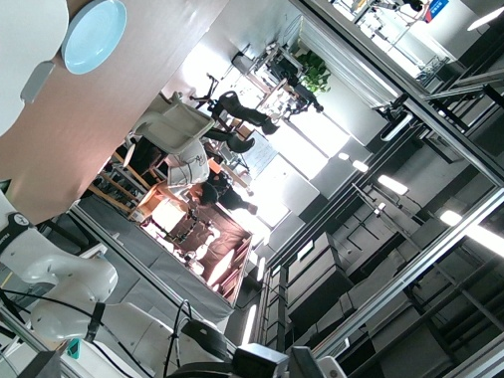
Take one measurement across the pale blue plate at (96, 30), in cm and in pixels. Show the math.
Physical span ≈ 17.5 cm
Edges: (67, 68), (118, 1)
Apparent span = √((118 - 67)² + (68 - 1)²) = 84 px
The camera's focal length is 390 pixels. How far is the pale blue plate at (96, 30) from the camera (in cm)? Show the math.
Distance = focal length × physical span / apparent span = 390 × 17.5 / 84 = 81.2 cm
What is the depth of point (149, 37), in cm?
110.2
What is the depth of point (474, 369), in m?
0.864
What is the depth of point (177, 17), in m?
1.162
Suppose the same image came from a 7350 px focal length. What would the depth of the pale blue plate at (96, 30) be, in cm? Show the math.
Distance = focal length × physical span / apparent span = 7350 × 17.5 / 84 = 1531.2 cm
